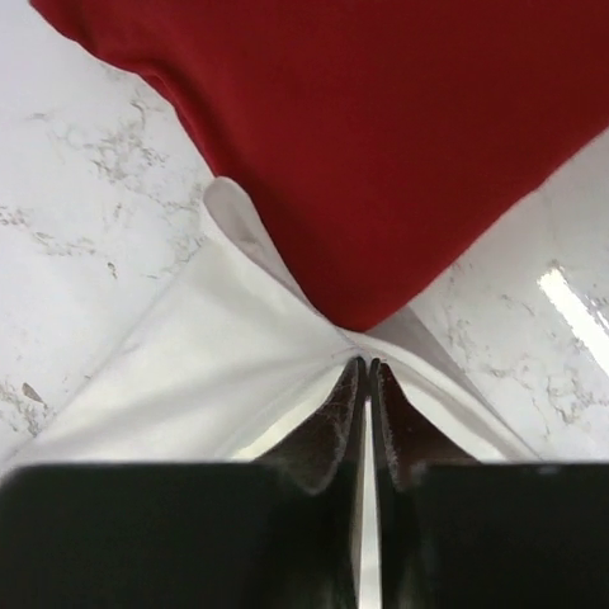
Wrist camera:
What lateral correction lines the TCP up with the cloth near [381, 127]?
0.2 inches to the right
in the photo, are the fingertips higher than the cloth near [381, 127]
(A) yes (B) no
B
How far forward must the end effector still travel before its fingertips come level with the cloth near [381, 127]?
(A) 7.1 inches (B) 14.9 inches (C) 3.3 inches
C
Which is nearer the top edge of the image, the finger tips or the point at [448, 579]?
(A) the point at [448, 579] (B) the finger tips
B
